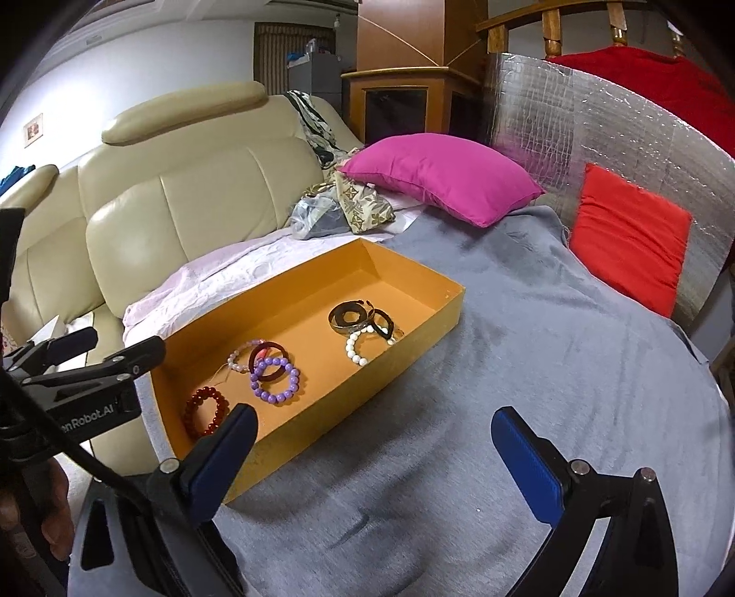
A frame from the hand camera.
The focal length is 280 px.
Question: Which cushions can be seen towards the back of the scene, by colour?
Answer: One pink, one red

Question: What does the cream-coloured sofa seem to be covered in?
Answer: Leather or imitation leather

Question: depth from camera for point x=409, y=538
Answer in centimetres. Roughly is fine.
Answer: 19

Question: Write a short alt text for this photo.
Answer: A shallow open box of bracelets rests on a cloth-covered surface beside a cream sofa, with gripper jaws in the foreground.

